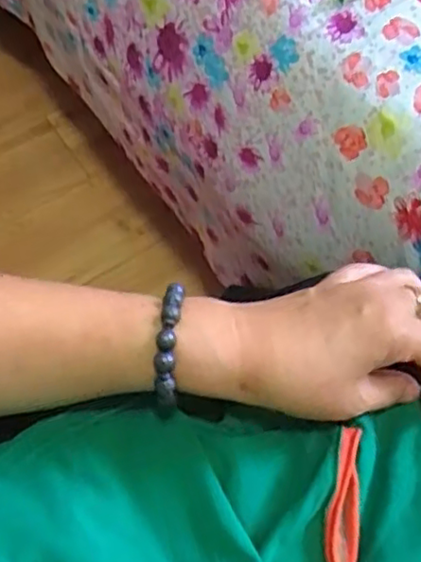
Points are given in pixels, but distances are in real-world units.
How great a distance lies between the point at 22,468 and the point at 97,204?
0.70 meters

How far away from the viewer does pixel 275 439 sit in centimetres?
34.8

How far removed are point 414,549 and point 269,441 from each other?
0.09 metres

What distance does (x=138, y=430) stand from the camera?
0.35m

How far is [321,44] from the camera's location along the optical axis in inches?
20.58

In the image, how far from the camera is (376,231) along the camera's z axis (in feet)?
1.68

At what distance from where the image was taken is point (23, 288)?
320 mm

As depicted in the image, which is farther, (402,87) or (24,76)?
(24,76)

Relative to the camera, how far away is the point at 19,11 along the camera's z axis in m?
1.01

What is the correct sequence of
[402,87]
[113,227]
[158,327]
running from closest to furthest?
[158,327]
[402,87]
[113,227]

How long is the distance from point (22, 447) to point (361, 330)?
0.606 feet

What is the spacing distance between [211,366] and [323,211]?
275mm

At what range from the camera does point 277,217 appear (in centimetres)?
58.5

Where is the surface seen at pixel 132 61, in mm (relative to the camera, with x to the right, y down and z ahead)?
(-82, -232, 674)

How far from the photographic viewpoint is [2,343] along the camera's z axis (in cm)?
30.9

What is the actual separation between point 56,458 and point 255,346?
0.390ft

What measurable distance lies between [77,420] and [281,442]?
11.0cm

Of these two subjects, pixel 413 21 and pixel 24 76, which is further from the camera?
pixel 24 76

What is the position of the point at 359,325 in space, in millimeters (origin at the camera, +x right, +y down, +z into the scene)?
(73, 22, 314)

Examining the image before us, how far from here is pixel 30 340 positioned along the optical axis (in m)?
0.31

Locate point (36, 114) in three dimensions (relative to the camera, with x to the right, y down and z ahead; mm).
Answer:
(-291, -278, 1072)

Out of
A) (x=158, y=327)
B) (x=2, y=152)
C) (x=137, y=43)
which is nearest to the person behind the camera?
(x=158, y=327)

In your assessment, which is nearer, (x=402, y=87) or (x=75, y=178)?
(x=402, y=87)
